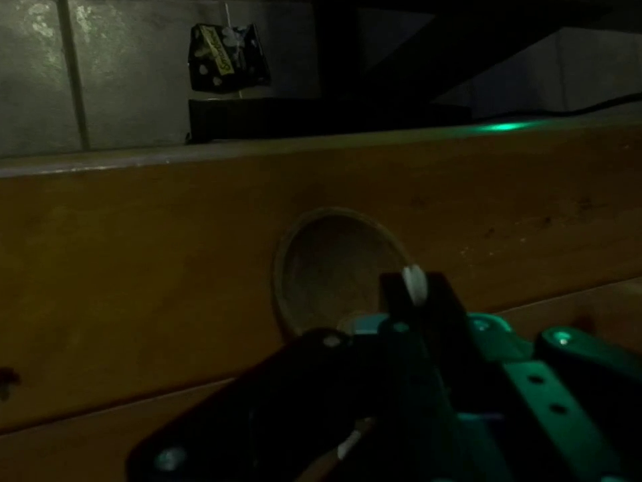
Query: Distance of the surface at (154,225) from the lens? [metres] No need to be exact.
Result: ~0.17 metres
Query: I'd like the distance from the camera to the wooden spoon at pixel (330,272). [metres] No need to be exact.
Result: ~0.19 metres
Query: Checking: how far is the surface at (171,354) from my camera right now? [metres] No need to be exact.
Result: ~0.17 metres
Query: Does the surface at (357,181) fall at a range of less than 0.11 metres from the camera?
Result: no
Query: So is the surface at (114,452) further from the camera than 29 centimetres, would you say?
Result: no
